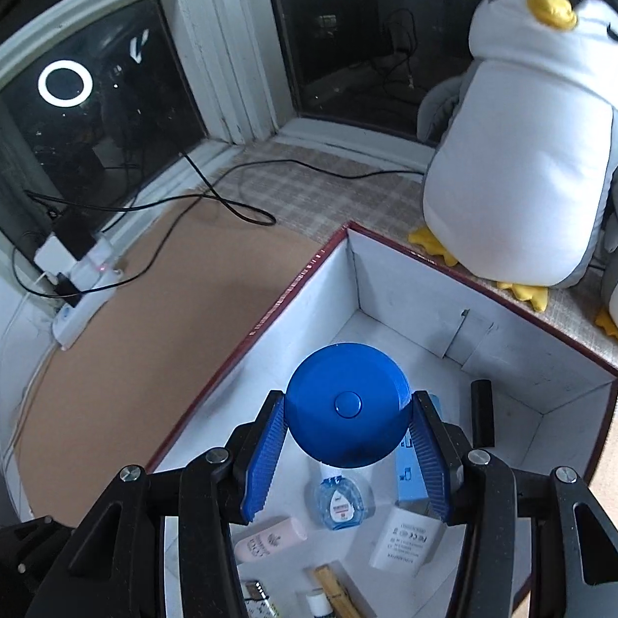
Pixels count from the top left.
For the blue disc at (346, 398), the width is 0.047 meters.
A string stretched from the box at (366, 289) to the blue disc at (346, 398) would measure 0.131 meters.
